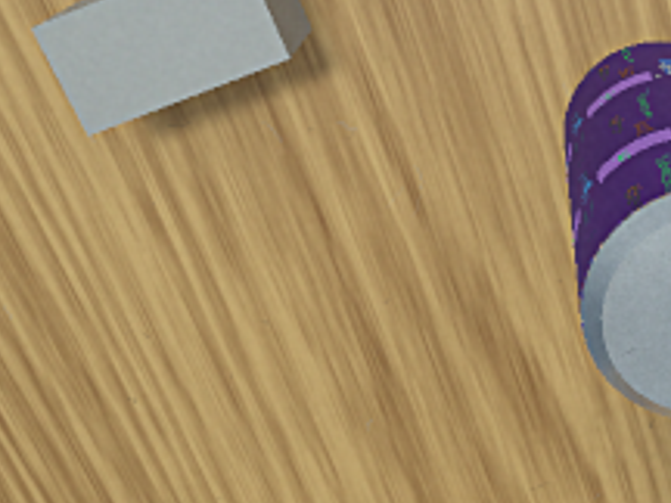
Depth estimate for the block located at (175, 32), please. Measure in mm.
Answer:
It's 328mm away.
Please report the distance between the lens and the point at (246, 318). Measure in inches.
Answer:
The depth is 15.7in.
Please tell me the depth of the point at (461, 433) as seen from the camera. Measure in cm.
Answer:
Depth: 40.5cm.
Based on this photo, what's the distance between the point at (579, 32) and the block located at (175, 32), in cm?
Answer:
Close to 11.5cm.
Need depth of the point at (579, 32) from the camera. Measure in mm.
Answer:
It's 348mm away.
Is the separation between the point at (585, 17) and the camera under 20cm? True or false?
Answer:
False
